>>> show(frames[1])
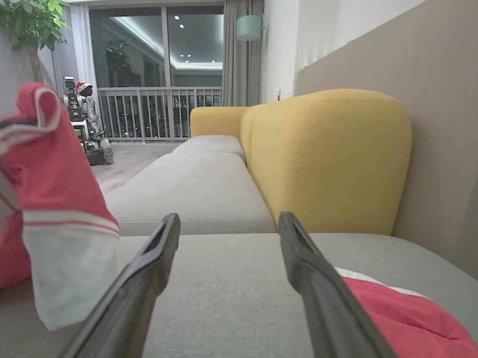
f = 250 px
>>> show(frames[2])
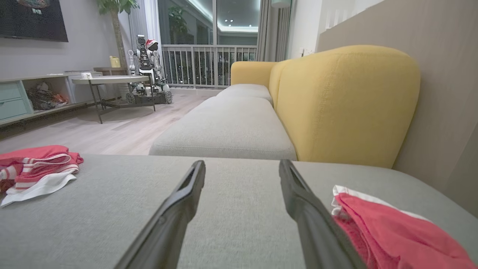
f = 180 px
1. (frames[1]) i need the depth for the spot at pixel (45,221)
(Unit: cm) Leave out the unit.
21.6
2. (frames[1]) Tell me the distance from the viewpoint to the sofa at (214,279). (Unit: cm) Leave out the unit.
36.2
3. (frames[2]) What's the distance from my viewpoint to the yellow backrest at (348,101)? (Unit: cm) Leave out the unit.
52.0
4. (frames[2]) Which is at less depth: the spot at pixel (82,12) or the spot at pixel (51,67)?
spot at pixel (51,67)
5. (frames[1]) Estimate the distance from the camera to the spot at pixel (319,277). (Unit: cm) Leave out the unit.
7.7
